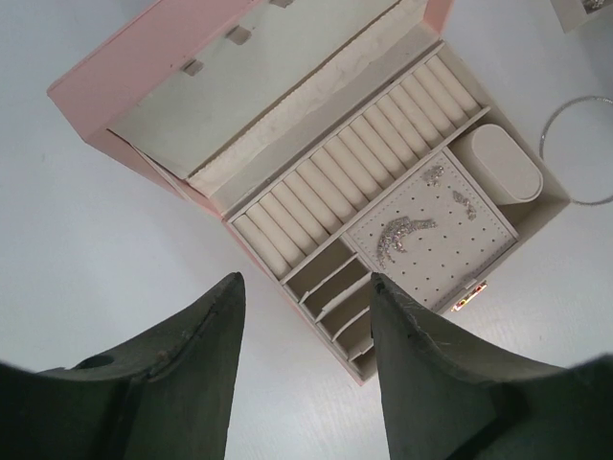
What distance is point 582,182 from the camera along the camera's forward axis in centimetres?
41.2

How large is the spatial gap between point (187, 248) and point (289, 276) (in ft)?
0.407

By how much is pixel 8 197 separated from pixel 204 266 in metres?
0.195

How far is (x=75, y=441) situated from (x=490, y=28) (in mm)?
474

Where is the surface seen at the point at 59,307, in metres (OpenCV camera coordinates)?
(-0.234, 0.073, 0.389)

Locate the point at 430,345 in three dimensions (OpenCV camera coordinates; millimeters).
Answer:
(25, 23, 82)

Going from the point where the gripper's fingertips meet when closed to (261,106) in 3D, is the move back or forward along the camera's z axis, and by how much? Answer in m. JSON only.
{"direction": "forward", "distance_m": 0.117}

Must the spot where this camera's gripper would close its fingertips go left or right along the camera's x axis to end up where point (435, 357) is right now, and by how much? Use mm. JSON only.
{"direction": "right", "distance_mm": 23}

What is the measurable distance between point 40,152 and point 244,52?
0.953 feet

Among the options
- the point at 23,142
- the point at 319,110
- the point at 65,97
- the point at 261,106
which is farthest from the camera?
the point at 23,142

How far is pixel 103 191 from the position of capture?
0.391 metres

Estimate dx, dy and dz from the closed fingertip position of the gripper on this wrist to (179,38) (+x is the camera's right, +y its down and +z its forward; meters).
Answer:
(-0.048, -0.090, 0.006)

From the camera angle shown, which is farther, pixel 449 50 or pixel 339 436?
pixel 339 436

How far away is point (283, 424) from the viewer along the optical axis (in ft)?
1.310

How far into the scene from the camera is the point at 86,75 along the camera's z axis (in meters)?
0.155

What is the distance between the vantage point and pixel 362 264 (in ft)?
1.080

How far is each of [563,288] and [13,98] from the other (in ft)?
1.863

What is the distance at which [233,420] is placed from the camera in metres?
0.397

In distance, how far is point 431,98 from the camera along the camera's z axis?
33.5cm

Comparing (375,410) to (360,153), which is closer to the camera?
(360,153)

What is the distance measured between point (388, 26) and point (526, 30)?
0.684 feet

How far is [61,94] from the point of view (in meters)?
0.155

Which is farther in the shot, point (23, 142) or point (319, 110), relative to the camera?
point (23, 142)

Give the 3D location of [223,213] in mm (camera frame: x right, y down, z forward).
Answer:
(-64, -13, 320)

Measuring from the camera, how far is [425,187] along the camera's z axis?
33.0cm

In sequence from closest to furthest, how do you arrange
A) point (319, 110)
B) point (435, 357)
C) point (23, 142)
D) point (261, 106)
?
point (435, 357), point (261, 106), point (319, 110), point (23, 142)

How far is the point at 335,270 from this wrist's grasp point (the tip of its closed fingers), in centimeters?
18.0
